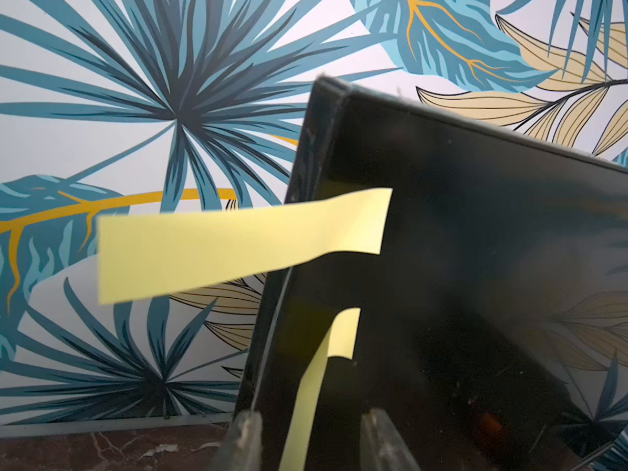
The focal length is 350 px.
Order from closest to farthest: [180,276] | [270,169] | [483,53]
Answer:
[180,276] < [270,169] < [483,53]

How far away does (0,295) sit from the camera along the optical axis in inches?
18.38

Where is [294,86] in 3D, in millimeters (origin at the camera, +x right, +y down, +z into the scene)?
(-27, -195, 484)

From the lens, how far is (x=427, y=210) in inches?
4.47

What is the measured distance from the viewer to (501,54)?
22.19 inches

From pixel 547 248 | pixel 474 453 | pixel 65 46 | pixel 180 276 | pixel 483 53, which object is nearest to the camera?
pixel 180 276

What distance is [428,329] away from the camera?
147mm

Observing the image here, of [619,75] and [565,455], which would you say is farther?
[619,75]

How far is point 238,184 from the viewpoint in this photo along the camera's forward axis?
1.676 feet

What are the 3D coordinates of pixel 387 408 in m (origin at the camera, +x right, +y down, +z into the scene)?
(0.033, 0.073, 0.162)

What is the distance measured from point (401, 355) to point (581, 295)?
0.131m

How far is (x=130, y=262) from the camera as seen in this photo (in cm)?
6.4

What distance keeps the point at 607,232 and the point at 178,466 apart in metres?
0.594

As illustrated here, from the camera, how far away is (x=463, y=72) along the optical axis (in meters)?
0.555

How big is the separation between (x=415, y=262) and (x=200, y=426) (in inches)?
23.74

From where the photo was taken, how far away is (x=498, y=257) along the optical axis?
0.479ft

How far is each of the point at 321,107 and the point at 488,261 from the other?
9.7 centimetres

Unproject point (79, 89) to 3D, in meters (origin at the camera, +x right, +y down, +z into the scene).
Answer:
(-0.278, -0.163, 0.407)

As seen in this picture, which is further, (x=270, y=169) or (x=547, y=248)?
(x=270, y=169)

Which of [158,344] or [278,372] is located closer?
[278,372]

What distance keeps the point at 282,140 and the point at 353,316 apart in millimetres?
420

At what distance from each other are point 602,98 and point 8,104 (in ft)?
3.045

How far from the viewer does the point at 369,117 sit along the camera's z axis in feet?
0.291
